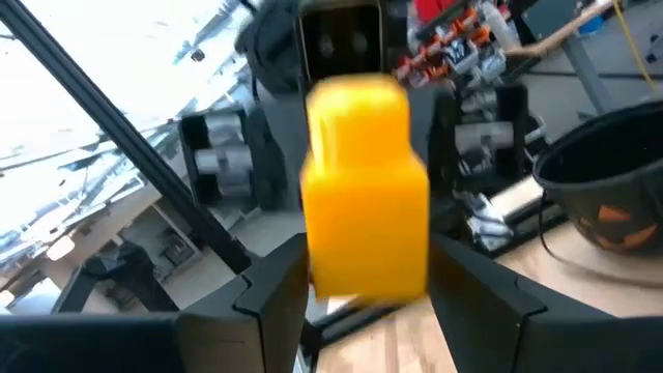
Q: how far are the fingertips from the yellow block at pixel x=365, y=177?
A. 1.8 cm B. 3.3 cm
B
